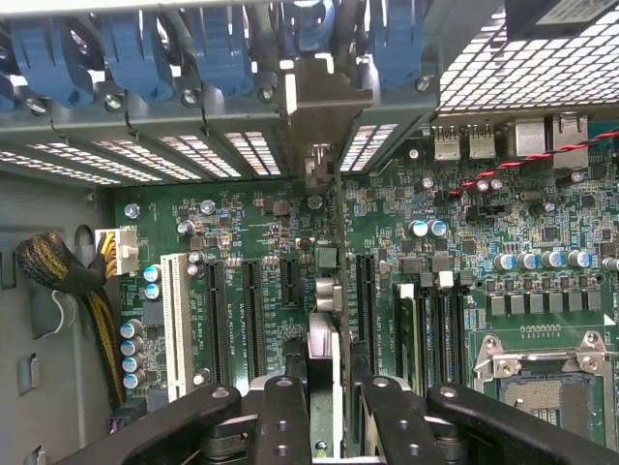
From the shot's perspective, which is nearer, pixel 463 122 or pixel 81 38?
pixel 81 38

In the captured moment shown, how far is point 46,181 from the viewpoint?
0.166m

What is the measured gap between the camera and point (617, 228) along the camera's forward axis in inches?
8.24

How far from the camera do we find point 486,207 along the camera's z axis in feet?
0.672

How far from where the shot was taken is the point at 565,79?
0.142 m

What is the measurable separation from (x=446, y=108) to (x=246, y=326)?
5.85 inches

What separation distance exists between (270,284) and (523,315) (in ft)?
0.463

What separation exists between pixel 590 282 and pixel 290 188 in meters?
0.174

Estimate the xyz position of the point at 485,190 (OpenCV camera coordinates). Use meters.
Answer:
(0.093, -0.025, 0.200)

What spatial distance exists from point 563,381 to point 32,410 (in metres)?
0.259

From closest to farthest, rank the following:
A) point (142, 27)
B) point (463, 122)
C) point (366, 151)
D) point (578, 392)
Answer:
point (142, 27) < point (366, 151) < point (463, 122) < point (578, 392)

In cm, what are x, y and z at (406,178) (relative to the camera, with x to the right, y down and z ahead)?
(5.4, -3.2, 21.0)

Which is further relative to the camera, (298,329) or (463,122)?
(298,329)

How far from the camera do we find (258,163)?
0.166 m

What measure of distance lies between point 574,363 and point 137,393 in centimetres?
24.1

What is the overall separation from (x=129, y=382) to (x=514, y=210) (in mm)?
231

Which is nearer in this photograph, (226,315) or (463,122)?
(463,122)

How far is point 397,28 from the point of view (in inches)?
3.31

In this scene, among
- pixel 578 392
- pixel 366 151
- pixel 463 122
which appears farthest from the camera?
pixel 578 392

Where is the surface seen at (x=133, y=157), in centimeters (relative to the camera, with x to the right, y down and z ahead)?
(-6.4, -2.9, 14.0)

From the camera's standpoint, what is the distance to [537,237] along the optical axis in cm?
20.9

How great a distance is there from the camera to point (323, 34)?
0.092 meters

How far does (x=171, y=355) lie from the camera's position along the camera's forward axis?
7.78 inches
